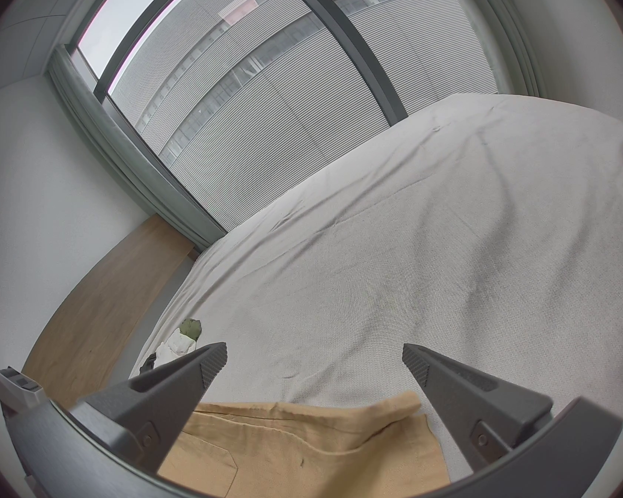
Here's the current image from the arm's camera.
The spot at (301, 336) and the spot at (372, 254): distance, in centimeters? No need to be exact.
17
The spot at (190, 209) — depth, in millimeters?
1173
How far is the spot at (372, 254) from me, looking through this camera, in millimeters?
298
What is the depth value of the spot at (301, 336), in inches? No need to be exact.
11
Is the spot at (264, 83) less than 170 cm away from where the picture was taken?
Yes
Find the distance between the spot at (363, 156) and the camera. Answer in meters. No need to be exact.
0.71
